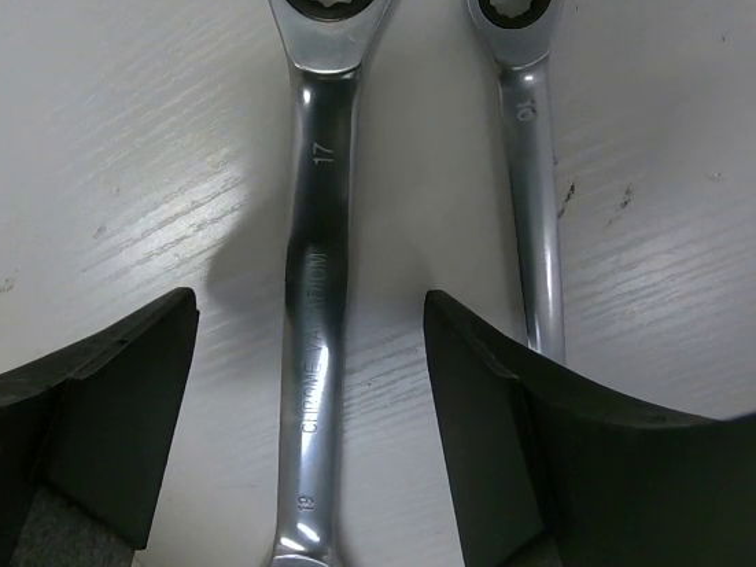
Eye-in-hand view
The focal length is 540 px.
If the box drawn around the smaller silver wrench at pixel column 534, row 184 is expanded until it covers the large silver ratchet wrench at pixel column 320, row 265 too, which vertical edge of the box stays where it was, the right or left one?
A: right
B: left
A
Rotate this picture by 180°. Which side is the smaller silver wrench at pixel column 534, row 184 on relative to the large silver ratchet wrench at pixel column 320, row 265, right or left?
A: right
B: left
B
